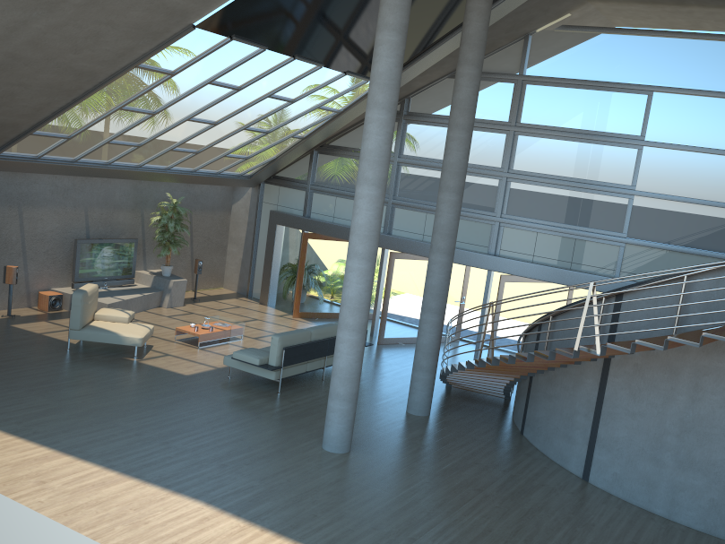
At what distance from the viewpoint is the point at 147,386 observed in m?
12.0

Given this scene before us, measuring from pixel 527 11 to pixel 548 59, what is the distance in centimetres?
129

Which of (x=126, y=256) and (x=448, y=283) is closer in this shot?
(x=448, y=283)

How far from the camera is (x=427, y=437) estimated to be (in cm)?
1129

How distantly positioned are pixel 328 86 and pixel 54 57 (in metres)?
5.18

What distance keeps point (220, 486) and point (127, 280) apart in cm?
952

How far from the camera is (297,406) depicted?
11956 mm

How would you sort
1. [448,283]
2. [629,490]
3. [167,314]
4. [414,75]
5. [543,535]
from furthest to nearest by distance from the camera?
[167,314] → [414,75] → [448,283] → [629,490] → [543,535]

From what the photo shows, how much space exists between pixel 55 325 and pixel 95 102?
14.8ft

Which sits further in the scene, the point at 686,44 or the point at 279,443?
the point at 686,44

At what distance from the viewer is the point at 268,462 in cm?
967

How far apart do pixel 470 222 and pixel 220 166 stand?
18.6ft

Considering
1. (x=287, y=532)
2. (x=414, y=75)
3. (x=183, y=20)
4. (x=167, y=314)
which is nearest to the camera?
(x=287, y=532)

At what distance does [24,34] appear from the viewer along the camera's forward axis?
33.3 feet

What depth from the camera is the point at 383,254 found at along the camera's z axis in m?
17.1

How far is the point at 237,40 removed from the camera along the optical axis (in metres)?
11.8

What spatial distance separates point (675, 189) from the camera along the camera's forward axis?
551 inches

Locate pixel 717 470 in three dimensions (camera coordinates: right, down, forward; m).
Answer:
(4.14, 2.31, 9.05)

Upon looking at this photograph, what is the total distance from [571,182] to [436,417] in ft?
17.8

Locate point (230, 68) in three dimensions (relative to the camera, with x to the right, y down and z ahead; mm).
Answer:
(-2065, -3197, 12692)

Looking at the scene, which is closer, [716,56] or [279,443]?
[279,443]

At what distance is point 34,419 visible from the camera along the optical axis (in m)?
10.1

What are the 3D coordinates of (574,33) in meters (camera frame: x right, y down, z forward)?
(3.94, -4.42, 14.67)
